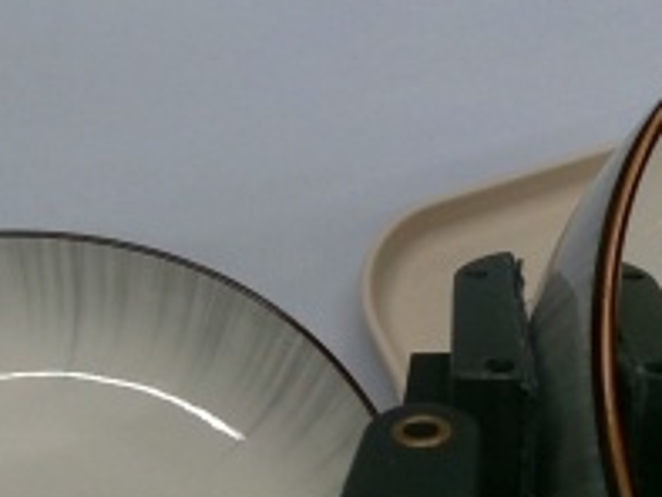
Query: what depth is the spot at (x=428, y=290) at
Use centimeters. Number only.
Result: 20.9
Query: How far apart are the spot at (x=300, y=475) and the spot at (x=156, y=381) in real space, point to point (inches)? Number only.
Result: 1.7
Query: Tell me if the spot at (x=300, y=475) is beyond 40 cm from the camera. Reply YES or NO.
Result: NO
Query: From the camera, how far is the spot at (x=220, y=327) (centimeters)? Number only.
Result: 17.9
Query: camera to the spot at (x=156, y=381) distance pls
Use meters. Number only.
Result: 0.186
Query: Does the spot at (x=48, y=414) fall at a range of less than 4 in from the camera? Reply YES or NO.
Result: NO
